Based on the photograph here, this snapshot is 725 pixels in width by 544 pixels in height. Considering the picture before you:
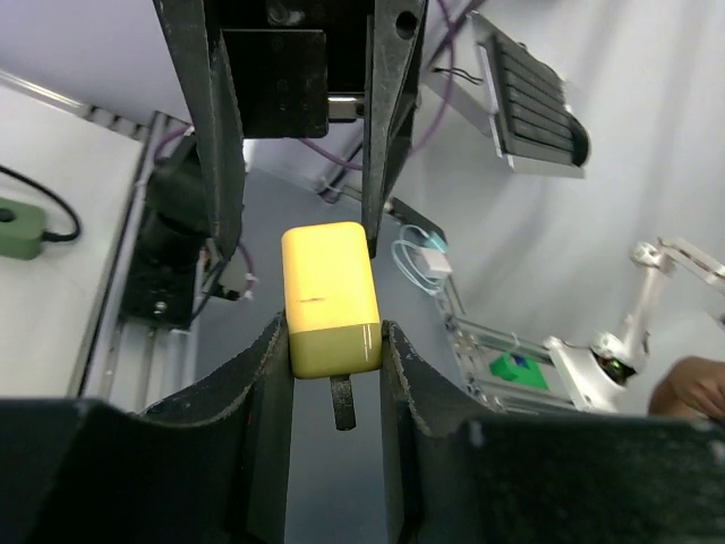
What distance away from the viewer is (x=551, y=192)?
1.063m

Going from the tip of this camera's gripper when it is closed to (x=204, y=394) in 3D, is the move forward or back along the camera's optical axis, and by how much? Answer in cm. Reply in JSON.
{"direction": "back", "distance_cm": 6.9}

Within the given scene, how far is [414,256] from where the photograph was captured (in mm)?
843

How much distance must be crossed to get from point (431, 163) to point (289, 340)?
0.874 m

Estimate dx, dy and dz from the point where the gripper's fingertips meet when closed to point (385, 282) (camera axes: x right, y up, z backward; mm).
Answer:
(47, 5, -590)

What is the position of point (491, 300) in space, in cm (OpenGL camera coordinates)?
(38.6, -7.7, -131.2)

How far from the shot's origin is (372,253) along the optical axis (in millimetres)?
158

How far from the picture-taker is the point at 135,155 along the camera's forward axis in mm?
589

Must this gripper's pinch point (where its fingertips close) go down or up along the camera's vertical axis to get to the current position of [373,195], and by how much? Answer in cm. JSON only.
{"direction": "up", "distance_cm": 4.5}

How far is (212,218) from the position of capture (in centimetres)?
15.1

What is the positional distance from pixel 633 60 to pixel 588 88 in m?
0.091

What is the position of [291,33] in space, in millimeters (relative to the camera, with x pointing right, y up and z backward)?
(-26, 92, -168)

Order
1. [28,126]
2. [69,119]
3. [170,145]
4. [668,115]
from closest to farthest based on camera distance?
[28,126]
[69,119]
[170,145]
[668,115]

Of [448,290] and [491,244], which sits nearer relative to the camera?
[448,290]

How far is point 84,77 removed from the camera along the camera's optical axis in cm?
61.7

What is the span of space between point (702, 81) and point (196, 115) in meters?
1.131

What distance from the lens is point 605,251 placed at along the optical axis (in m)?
1.249

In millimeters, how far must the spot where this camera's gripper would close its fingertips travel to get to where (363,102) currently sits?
106

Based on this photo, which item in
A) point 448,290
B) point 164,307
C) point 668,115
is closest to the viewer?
point 164,307

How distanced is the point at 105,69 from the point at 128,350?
434 millimetres

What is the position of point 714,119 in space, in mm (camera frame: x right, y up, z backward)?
(789, 347, -979)

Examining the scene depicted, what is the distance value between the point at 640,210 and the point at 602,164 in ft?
0.760

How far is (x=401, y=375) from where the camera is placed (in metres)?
0.096

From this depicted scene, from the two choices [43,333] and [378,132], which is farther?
[43,333]

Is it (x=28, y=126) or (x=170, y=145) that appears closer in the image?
(x=28, y=126)

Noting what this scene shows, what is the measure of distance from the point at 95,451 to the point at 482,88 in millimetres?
787

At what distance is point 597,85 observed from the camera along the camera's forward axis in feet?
2.852
